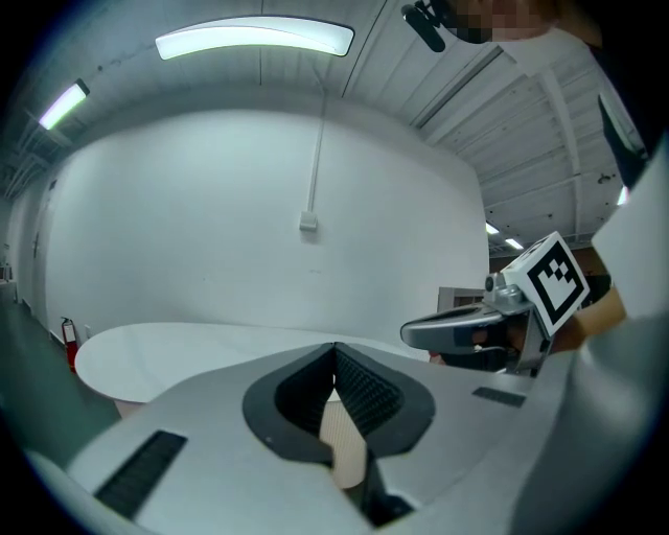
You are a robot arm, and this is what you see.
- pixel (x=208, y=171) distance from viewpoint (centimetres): 69
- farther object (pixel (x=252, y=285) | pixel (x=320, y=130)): pixel (x=320, y=130)
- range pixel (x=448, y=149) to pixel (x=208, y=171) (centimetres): 225
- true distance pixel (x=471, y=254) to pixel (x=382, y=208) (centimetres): 108
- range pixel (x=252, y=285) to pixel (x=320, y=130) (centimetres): 110
